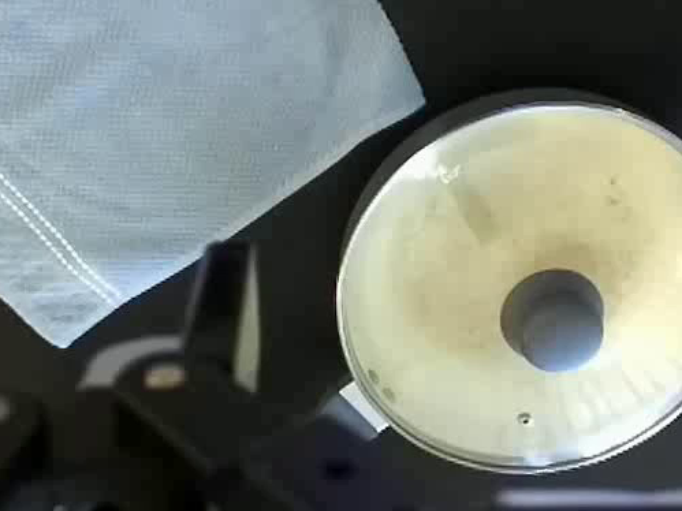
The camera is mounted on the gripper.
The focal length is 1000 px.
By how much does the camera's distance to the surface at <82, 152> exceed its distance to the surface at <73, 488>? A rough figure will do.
22 in.
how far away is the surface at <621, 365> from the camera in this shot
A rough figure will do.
It's 29 in away.
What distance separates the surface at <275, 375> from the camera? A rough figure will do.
About 30 in from the camera.
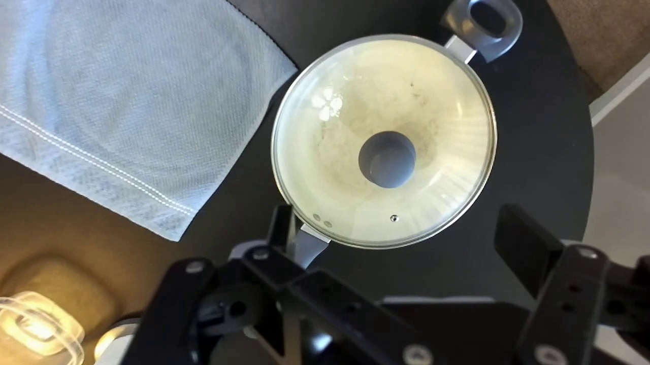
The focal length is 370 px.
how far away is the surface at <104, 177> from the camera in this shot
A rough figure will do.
It's 21 in away.
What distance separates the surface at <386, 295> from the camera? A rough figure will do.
About 25 in from the camera.
